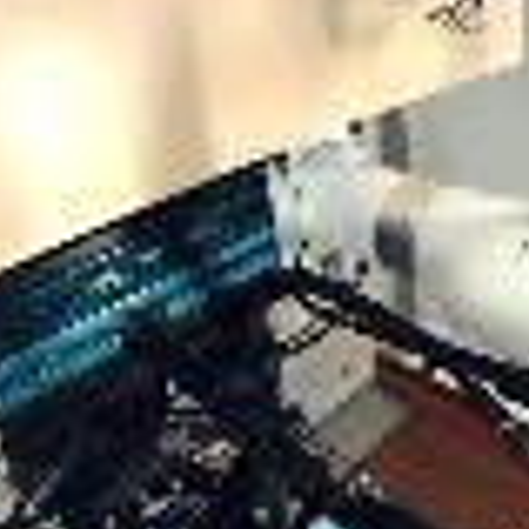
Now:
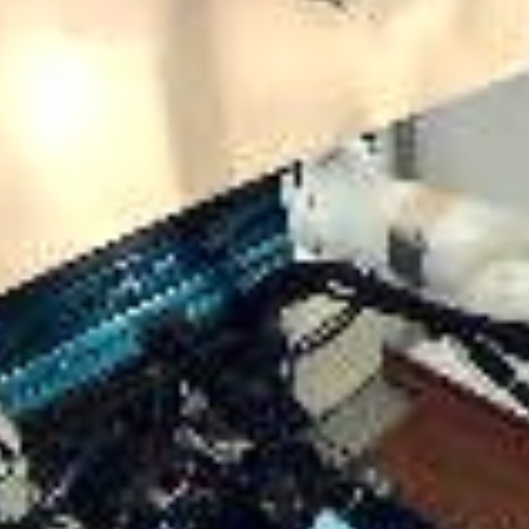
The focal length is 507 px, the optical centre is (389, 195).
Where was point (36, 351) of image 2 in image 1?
[15, 346]
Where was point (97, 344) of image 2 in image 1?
[78, 339]
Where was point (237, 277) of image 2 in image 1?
[222, 273]
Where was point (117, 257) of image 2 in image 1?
[97, 250]
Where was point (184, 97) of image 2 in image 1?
[166, 92]
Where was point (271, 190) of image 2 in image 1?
[256, 182]
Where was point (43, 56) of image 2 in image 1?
[25, 51]
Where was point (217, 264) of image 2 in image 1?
[201, 258]
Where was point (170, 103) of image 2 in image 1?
[153, 98]
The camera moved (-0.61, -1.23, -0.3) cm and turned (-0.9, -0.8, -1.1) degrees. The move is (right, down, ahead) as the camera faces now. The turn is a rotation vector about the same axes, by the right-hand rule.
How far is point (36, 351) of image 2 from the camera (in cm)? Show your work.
Same point in image 1: (15, 346)
Lens distortion: too large to triangulate
Depth ≈ 35.6 cm
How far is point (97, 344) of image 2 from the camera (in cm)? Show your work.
Same point in image 1: (78, 339)
Lens distortion: too large to triangulate
Depth ≈ 39.7 cm
